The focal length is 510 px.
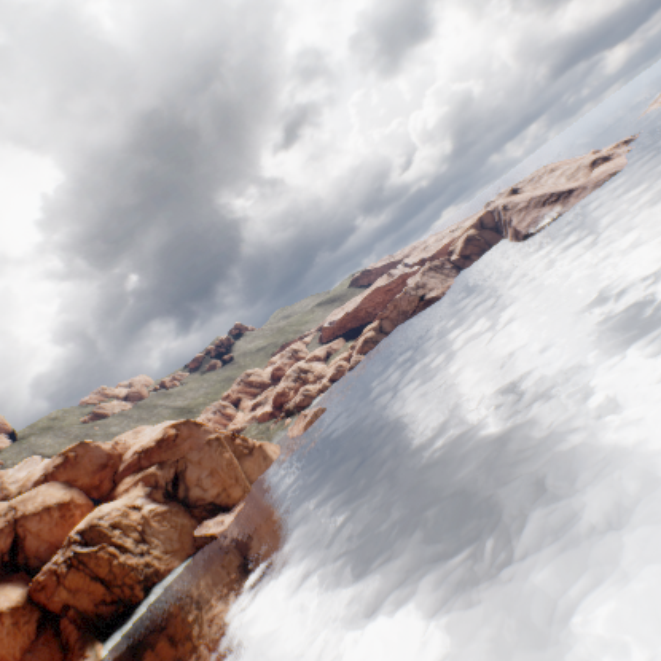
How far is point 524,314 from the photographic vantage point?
260ft

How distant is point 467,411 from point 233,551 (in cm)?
4068

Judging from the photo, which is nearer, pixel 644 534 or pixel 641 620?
pixel 641 620

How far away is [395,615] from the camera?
40001 millimetres

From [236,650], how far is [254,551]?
1972 cm

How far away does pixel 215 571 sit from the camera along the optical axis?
248 feet

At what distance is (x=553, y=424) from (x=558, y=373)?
31.0 ft

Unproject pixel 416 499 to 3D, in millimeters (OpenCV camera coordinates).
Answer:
(8357, 16444, 52945)

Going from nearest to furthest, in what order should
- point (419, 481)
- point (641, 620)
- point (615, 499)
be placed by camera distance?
point (641, 620) < point (615, 499) < point (419, 481)

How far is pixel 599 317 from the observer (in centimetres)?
5980

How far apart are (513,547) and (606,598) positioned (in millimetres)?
8489

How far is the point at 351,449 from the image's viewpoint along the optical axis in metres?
80.7

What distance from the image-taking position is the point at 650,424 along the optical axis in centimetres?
3844

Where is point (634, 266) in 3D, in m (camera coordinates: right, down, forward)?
(38.34, -8.39, 65.58)

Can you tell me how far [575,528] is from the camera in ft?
115

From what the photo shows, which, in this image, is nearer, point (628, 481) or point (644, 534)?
point (644, 534)

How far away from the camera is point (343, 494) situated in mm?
67232

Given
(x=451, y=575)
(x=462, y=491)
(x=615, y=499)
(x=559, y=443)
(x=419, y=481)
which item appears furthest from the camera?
(x=419, y=481)

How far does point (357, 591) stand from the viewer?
46.1 meters

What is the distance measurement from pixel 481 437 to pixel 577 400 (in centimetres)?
1058

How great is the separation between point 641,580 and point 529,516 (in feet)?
34.3

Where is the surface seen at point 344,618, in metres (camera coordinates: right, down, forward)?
(1.00, 23.11, 44.07)

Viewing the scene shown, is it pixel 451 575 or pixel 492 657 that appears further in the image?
pixel 451 575
